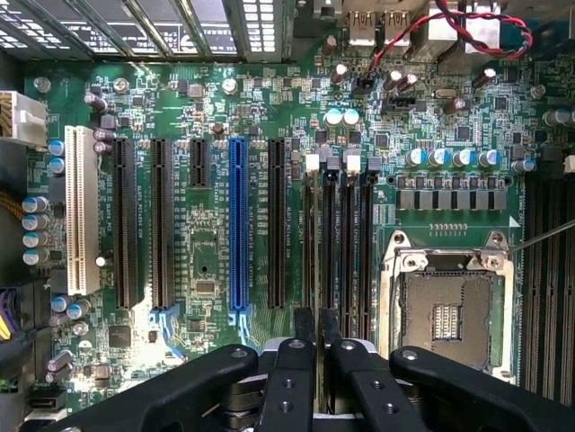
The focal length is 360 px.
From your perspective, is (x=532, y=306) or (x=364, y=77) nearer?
(x=364, y=77)

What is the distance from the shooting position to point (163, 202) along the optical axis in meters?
0.187

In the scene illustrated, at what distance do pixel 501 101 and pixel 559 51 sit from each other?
0.121ft

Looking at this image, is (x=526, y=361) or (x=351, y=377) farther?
(x=526, y=361)

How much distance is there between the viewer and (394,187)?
19.8cm

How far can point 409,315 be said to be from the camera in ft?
0.652

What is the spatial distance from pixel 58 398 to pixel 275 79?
0.692 feet

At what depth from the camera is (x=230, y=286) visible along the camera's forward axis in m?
0.191

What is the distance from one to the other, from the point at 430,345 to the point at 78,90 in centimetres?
24.2

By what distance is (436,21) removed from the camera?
167 mm

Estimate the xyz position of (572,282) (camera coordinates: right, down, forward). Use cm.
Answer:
(16.5, 3.6, 20.2)

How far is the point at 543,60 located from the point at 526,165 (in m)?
0.062

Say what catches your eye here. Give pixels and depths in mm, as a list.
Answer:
- motherboard (207, 261): 197 mm
- processor socket (446, 301): 199 mm

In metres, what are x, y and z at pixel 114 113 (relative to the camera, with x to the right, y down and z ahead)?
(-0.095, -0.058, 0.192)

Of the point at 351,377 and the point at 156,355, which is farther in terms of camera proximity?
the point at 156,355

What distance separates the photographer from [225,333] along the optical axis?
7.84 inches

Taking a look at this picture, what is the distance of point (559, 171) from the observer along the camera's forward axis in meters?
0.180

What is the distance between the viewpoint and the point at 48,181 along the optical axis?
19.2cm
